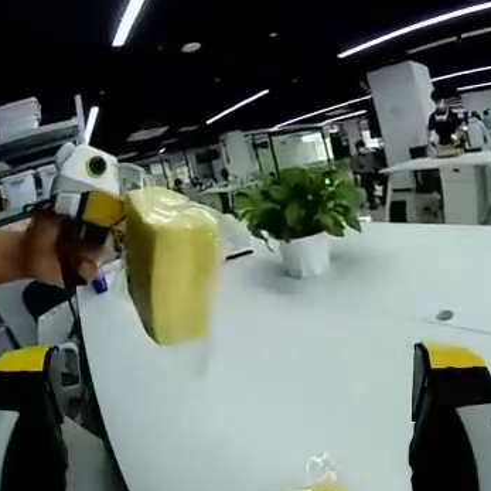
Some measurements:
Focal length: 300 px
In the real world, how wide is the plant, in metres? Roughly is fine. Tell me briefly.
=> Maybe 0.19m.
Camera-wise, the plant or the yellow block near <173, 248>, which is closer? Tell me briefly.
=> The yellow block is nearer.
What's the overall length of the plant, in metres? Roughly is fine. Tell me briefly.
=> It's about 0.35m long.
